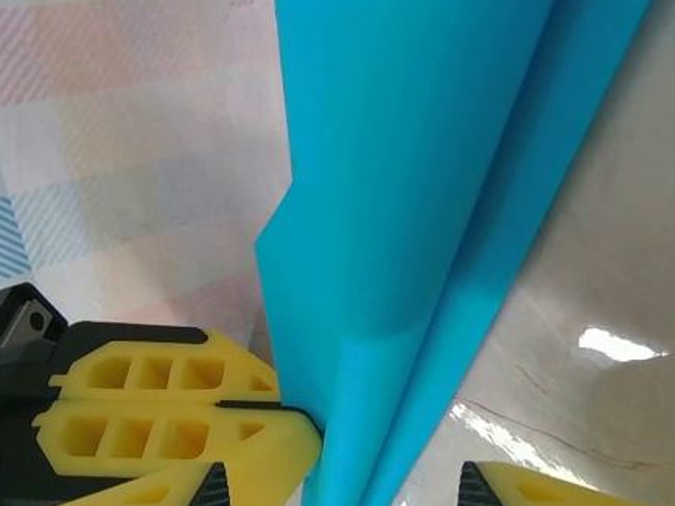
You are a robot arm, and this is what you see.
> Pixel 95,254 or pixel 468,402: which one is nearer the camera?
pixel 468,402
> Pixel 380,463 or pixel 587,97: which one is nearer the camera?
pixel 587,97
> Pixel 115,293 or pixel 232,240: which one is nearer the camera?
pixel 232,240
> Please tell me the depth of pixel 198,158 as seen from the camera. Answer in centimeters.
17.9
> Pixel 115,293 and pixel 468,402: distance, in centimeters?
25.3
> what's the real distance pixel 95,254 to pixel 587,97
Answer in centimeters.
30.6
> Work out how far pixel 380,463 is from pixel 232,240. Answer in centimeters.
7.9
